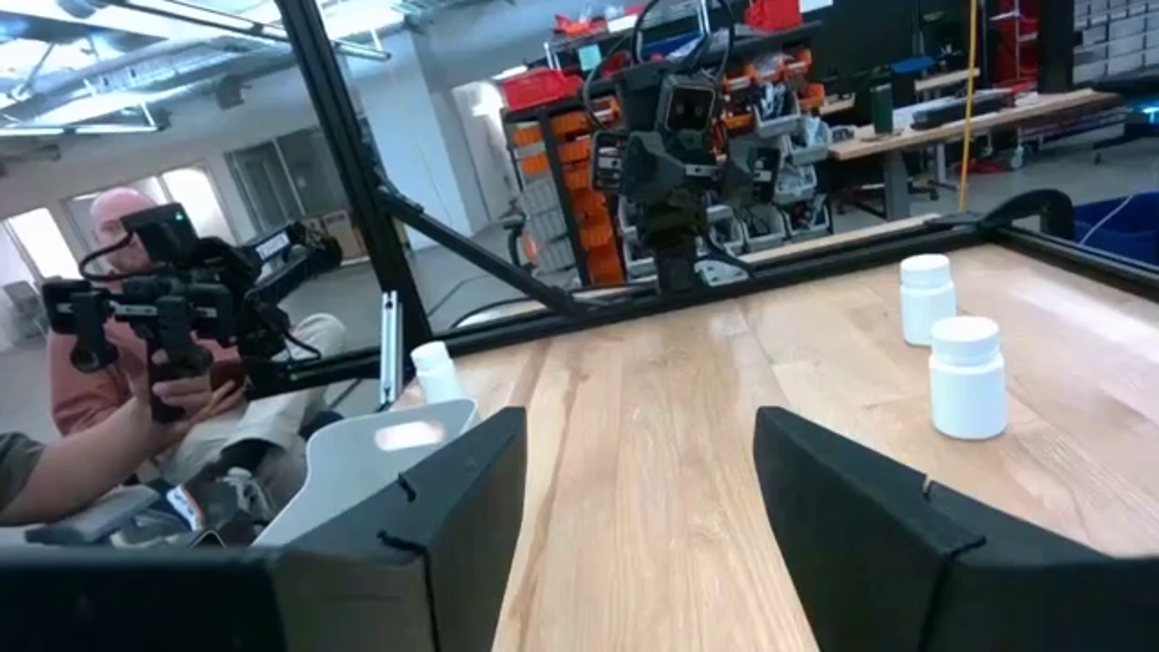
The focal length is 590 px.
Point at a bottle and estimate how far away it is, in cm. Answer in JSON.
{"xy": [967, 364], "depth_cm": 35.4}
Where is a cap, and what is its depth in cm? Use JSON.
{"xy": [924, 268], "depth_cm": 48.1}
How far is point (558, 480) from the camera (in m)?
0.451
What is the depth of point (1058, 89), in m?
2.084
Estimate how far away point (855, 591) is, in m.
0.073
